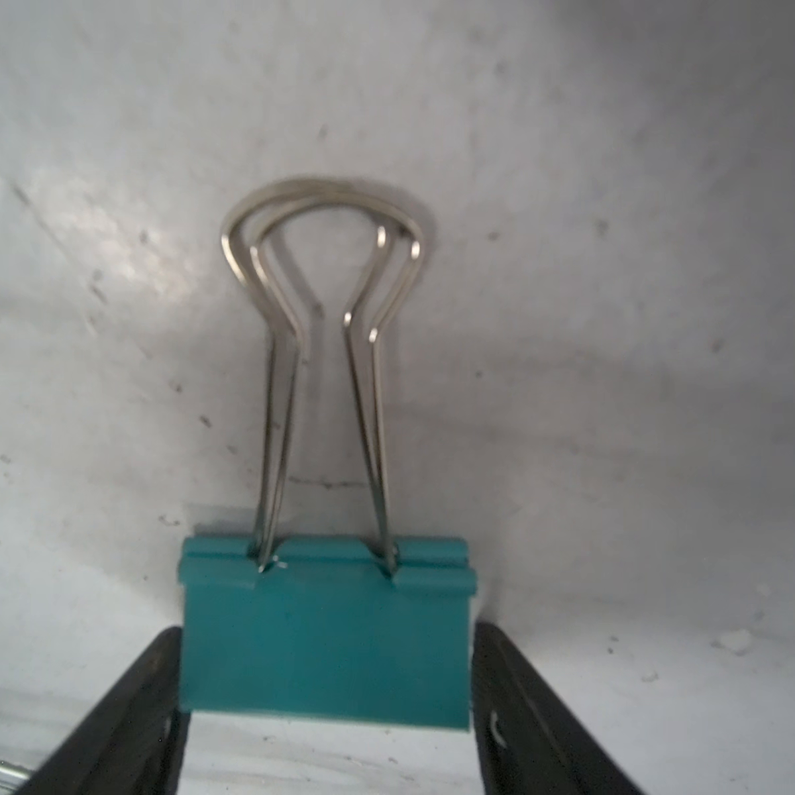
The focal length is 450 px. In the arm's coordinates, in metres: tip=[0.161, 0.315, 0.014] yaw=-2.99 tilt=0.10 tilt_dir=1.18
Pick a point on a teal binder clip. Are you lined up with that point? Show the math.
Teal binder clip: at (324, 640)
Where the gripper would land: (336, 639)
Offset right in the image ≈ -0.003 m
Offset up in the image ≈ 0.017 m
Image right, in the arm's axes = (cos(yaw), sin(yaw)) = (cos(-2.99), sin(-2.99)) = (-0.989, -0.151)
Image up, in the arm's axes = (-sin(yaw), cos(yaw)) = (0.151, -0.989)
Move = offset right × image right + offset up × image up = -0.003 × (-0.989, -0.151) + 0.017 × (0.151, -0.989) = (0.006, -0.016) m
Target = tip + move = (0.161, 0.315) + (0.006, -0.016) = (0.167, 0.299) m
Distance to move = √(0.006² + (-0.016)²) = 0.017 m
Lined up (within 0.02 m)? 0.017 < 0.02, so yes
